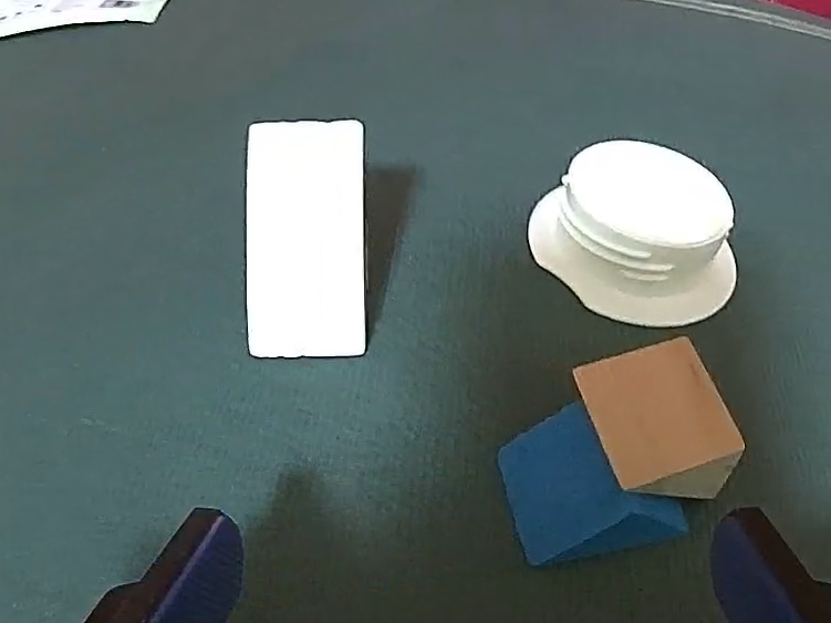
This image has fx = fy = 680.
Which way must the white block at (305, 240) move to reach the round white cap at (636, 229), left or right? Right.
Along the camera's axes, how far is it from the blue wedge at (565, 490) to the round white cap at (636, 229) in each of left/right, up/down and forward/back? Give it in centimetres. Right by 2.5 cm, up by 6.0 cm and forward by 4.4 cm.
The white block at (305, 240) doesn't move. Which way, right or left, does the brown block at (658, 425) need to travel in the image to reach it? Left.
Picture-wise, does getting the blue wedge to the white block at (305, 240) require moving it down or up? Up.
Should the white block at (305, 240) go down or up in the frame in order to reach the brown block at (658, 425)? Down.
